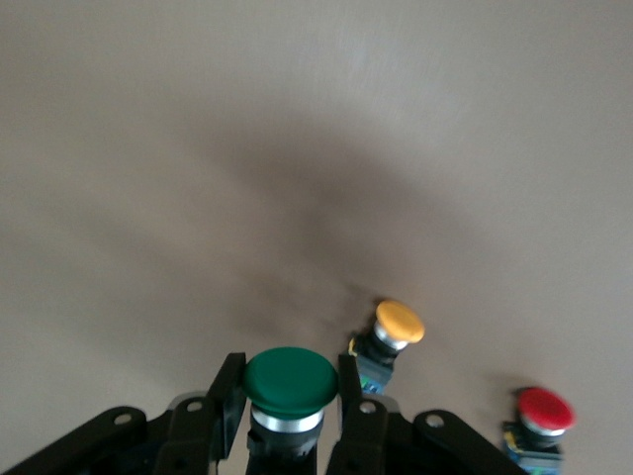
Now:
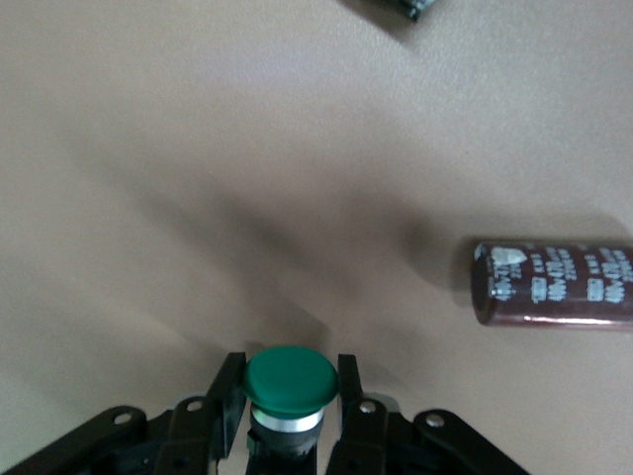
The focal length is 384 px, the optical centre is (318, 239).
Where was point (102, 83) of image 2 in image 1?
hidden
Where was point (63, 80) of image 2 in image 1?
hidden
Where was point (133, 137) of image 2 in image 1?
hidden
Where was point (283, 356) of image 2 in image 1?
moved
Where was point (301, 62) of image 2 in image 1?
hidden
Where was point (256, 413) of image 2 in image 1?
moved
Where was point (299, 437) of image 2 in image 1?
moved
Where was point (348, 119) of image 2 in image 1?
hidden
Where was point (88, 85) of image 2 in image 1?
hidden
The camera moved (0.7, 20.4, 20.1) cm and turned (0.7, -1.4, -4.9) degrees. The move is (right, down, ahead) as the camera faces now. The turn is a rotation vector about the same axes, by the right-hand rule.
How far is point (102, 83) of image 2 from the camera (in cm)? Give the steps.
In image 1: hidden, so can't triangulate
Depth ≈ 14.5 cm
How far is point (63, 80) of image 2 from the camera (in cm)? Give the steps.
In image 1: hidden, so can't triangulate
Depth ≈ 14.6 cm
